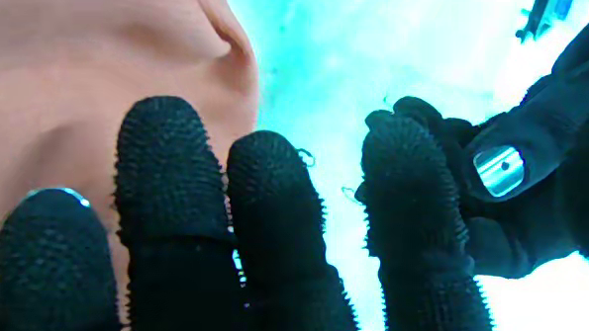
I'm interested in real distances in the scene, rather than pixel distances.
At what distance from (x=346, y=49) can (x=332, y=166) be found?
92 mm

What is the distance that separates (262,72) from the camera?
28.1 cm

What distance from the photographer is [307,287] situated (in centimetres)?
9.8

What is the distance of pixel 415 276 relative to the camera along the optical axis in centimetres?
10.1

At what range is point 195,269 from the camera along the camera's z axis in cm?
9.2

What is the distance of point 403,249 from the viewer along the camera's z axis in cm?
10.2

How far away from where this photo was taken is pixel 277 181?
106 millimetres

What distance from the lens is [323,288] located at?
0.327 feet

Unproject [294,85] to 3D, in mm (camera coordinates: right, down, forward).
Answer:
(1, -44, 317)

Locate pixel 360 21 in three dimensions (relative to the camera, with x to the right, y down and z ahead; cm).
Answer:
(4.4, -9.2, 36.1)

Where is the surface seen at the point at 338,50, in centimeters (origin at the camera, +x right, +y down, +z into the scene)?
(2.8, -7.0, 35.0)

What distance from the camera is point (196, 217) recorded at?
3.77 inches

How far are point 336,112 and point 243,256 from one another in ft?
0.948

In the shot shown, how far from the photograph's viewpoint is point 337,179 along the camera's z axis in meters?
0.435

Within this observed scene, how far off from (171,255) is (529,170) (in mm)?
129
